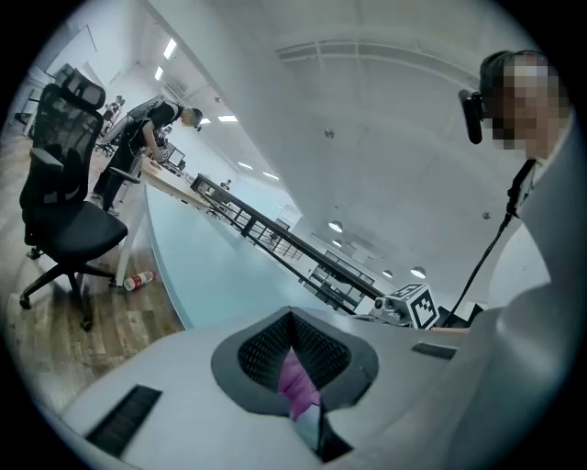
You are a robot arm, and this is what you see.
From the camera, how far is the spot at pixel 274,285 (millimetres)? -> Along the camera's viewing axis, the spot at pixel 274,285 is 652 millimetres out.
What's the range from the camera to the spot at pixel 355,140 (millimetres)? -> The distance between the lens and the spot at pixel 355,140 is 2496 millimetres.
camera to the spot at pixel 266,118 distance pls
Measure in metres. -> In camera coordinates, the spot at pixel 266,118 has a depth of 2.133 metres.
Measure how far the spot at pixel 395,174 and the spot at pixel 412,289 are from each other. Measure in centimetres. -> The distance from the spot at pixel 395,174 to the spot at pixel 412,289 is 346.1 centimetres.
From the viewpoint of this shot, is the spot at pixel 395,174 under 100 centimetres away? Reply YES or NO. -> NO.
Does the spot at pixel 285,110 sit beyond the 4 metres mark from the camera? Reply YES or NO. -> NO.
